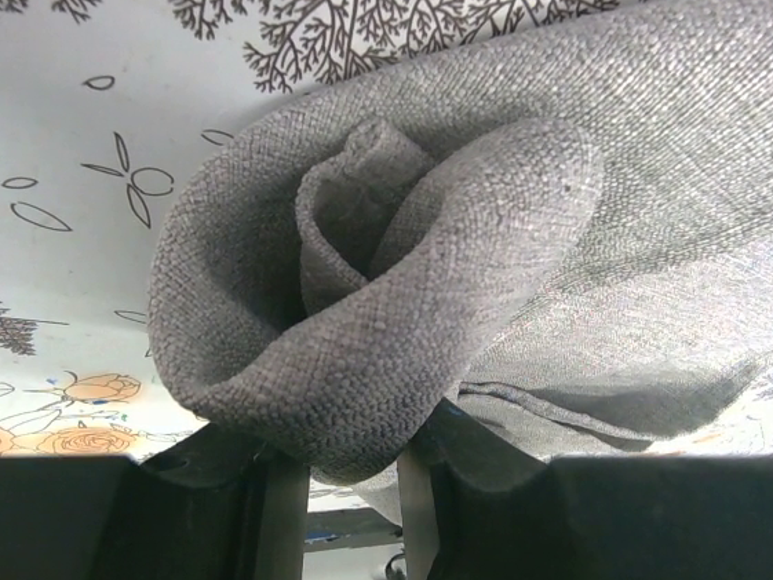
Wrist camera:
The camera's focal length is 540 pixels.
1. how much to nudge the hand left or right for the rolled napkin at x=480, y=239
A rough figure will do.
2 cm to the right
